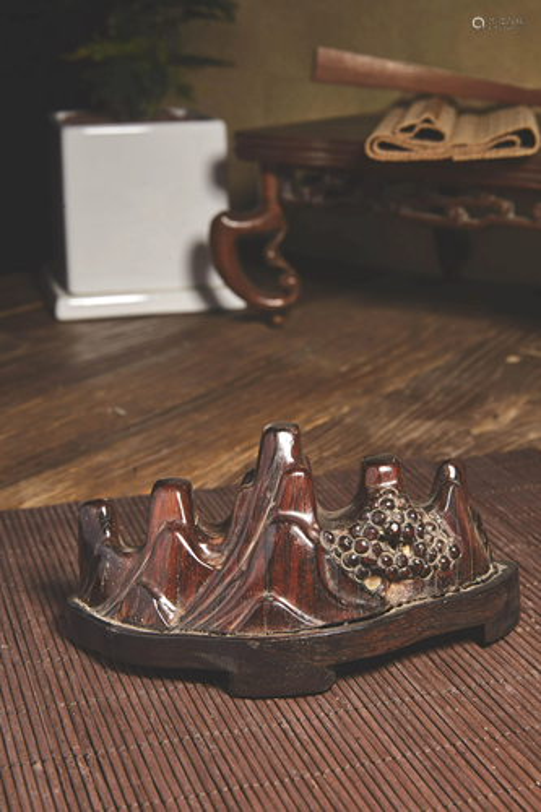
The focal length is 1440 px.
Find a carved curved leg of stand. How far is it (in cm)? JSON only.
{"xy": [273, 257], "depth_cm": 88.0}
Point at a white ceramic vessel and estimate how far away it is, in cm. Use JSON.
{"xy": [138, 216], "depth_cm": 91.5}
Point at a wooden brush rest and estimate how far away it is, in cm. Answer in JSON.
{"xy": [288, 574], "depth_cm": 53.5}
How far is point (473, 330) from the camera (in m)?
0.888
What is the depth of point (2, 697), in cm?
54.6
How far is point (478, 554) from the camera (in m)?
0.555
